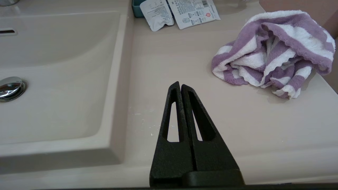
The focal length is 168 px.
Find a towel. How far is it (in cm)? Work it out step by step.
Position in the image: (272, 53)
Opposite edges: (265, 87), (286, 10)
Size in pixels = sqrt((286 - 265)^2 + (87 - 10)^2) = 80 px
Actual size: about 13.4 cm
Distance = focal length * actual size / size in pixels = 168 * 13.4 / 80 = 28.1 cm
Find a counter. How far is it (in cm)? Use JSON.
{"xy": [184, 78], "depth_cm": 31.4}
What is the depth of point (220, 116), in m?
0.268
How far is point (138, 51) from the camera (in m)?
0.365
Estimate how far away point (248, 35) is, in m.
0.283
